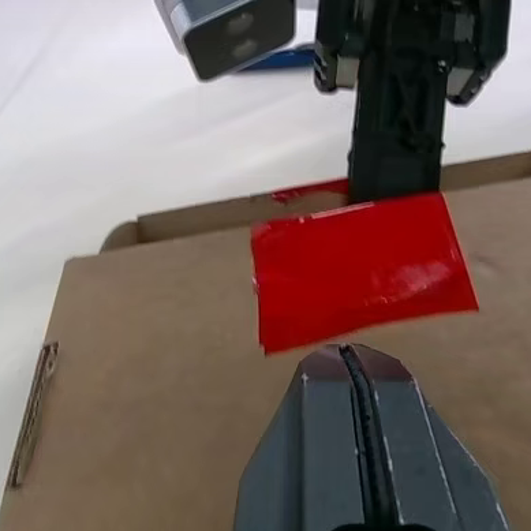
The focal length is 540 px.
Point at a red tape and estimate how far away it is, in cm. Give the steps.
Location: (339, 272)
Endpoints: (257, 289), (459, 247)
Size in pixels = sqrt((459 - 257)^2 + (289 - 247)^2) = 206 px
Actual size: about 4.8 cm
Depth = focal length * actual size / size in pixels = 540 * 4.8 / 206 = 12.6 cm
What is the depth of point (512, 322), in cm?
11.1
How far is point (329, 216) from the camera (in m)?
0.133
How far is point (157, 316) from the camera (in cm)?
12.9
